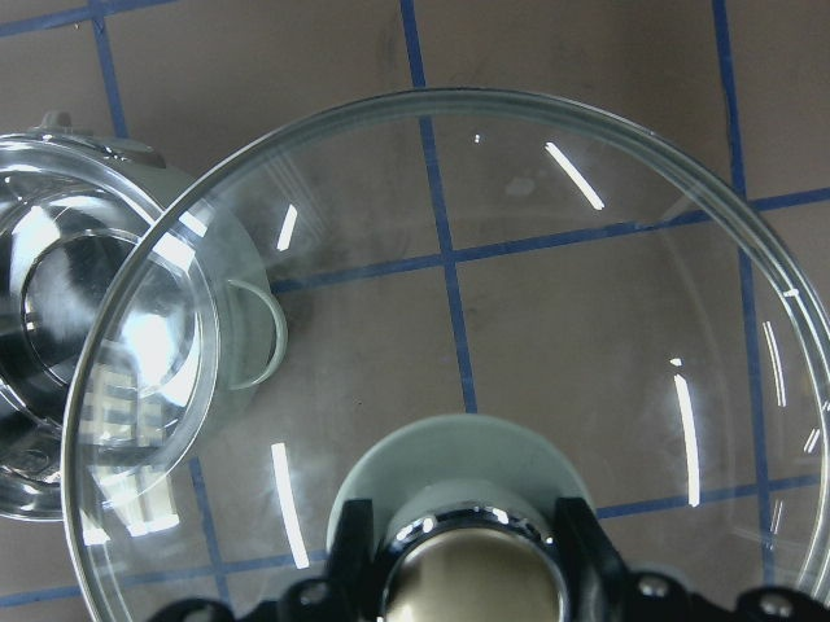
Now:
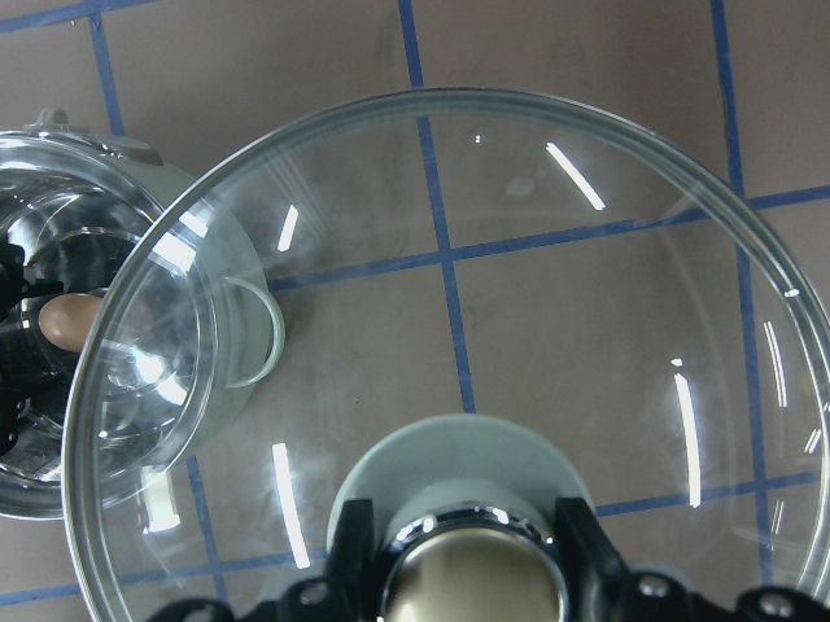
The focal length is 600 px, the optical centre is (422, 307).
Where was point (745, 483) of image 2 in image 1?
[744, 484]
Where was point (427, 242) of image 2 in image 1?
[429, 244]
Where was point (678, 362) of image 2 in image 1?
[678, 362]
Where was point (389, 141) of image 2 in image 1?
[391, 143]
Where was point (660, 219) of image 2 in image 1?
[661, 220]
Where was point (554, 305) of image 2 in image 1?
[555, 306]
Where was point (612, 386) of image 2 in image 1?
[613, 387]
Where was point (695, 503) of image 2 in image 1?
[695, 502]
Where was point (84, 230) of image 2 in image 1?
[88, 232]
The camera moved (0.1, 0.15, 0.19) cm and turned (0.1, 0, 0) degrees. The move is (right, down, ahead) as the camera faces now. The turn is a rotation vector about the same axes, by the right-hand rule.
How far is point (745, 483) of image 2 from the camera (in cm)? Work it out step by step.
Match in image 1: (744, 484)
Lens distortion: small
Corrected for the turn = (744, 484) rotated by (-0.1, 0, 0) degrees = (744, 485)
Shift in y = 485 - 483 = 2 px, too small to triangulate
Depth ≈ 50.5 cm
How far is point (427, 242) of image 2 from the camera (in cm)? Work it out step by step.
Match in image 1: (429, 244)
Lens distortion: small
Corrected for the turn = (429, 244) rotated by (-0.1, 0, 0) degrees = (429, 245)
Shift in y = 245 - 242 = 3 px, too small to triangulate
Depth ≈ 48.4 cm
